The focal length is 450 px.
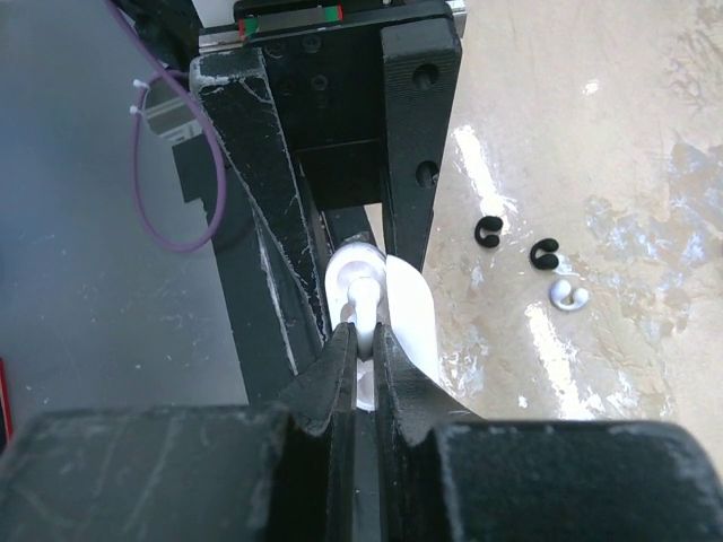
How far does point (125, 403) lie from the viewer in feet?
1.36

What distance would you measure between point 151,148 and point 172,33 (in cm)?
16.0

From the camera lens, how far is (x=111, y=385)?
42.1cm

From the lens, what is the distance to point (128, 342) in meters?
0.43

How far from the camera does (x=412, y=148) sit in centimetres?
14.2

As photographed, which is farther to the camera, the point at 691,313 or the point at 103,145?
the point at 103,145

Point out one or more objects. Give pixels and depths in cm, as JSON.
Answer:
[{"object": "black bud", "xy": [487, 232], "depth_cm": 38.1}, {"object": "counter", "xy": [633, 136], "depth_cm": 37.3}]

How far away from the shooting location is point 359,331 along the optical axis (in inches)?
5.45

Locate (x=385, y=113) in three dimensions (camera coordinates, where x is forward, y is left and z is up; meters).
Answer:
(0.132, -0.005, 0.049)

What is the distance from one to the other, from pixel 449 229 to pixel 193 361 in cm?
26.2

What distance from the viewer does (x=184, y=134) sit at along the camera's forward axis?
452 millimetres

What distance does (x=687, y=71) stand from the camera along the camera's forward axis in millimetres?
374

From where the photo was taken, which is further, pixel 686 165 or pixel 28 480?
pixel 686 165

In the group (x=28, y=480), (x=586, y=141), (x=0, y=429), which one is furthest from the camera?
(x=0, y=429)

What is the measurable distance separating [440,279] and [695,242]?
8.02 inches

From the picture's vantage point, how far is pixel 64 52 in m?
0.51

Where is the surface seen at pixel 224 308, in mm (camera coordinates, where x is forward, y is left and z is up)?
(412, 136, -29)

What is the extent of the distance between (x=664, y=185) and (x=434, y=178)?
0.31 metres
